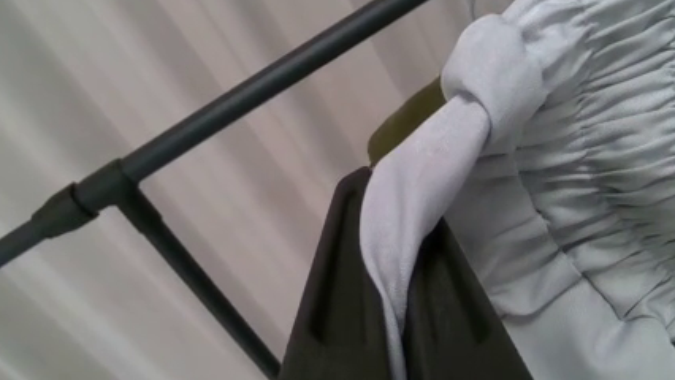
how far away is the spot at x=190, y=369 from the camera in this shot
(in cm) 129.1 centimeters.
What's the 3D distance the spot at x=168, y=102 to the spot at x=173, y=301 in cm? 47.5 centimeters.
How far is the spot at x=22, y=325 located from the spot at x=355, y=68 in cm? 93.5 centimeters.
Find the depth of the spot at x=173, y=301. (in cm) 120.4 centimeters.
The spot at x=48, y=328 to the spot at x=83, y=132, how far in cm? 47.8 centimeters.
Tell me the distance from the viewpoint to the spot at x=168, y=102. (in cm) 103.9 centimeters.
